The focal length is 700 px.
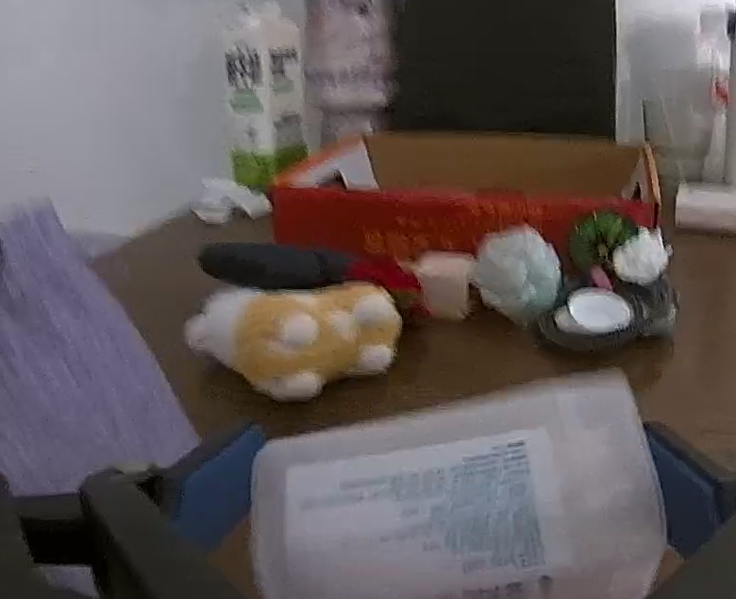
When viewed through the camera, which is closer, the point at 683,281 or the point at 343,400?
the point at 343,400

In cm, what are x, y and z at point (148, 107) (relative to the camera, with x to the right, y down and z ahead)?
(-37.5, -31.6, 111.3)

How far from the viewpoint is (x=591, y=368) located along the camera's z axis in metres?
0.421

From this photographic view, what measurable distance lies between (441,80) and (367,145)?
11.6 cm

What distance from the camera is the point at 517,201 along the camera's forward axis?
52.9 cm

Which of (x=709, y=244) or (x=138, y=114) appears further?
(x=138, y=114)

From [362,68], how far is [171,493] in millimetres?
779

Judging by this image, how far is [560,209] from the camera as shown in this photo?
518 mm

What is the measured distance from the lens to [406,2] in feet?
2.524

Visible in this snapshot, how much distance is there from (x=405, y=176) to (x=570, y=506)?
2.318 feet

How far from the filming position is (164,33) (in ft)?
3.429

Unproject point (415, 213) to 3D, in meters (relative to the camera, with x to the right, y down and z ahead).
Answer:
(0.038, -0.069, 0.561)

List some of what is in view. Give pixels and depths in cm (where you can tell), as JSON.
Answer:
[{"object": "translucent labelled container", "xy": [453, 515]}, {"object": "plush toy", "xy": [297, 331], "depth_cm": 38.7}, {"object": "red cardboard box", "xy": [462, 213], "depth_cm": 54.7}]

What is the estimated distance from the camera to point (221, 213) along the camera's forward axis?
2.534 feet

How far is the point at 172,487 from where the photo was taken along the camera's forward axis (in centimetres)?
10.8

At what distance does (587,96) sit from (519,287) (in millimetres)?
366

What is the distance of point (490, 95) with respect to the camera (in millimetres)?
772

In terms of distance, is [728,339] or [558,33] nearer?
[728,339]
